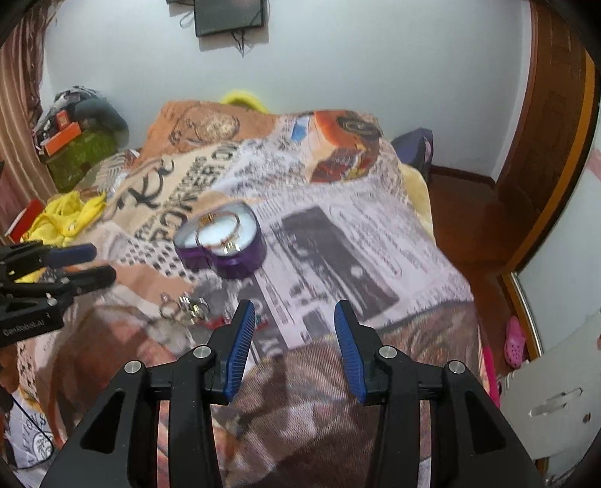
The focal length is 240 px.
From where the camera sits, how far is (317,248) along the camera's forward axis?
256 mm

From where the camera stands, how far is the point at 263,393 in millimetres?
143

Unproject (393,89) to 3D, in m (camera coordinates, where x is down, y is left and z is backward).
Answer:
(-0.958, -0.584, -1.168)

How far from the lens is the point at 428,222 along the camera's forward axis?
0.45 metres

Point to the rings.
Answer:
[185,306]

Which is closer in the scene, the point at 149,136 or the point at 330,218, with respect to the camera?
the point at 330,218

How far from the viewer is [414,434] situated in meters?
0.04

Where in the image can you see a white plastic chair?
[560,383]

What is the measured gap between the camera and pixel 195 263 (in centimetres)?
23.3

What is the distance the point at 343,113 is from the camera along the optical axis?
70.0cm

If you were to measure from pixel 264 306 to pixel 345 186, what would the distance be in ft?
0.82

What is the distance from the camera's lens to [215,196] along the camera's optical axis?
1.089ft

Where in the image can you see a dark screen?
[230,12]

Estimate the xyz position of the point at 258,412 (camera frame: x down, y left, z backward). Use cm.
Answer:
(11.5, 2.8, -13.1)

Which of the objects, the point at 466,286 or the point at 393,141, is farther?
the point at 393,141

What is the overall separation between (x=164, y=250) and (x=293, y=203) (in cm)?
18.2

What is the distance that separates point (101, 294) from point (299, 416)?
0.22 meters

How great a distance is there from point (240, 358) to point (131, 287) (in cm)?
19.9

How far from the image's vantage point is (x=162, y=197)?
0.34 m

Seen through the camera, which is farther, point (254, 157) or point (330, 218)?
point (254, 157)
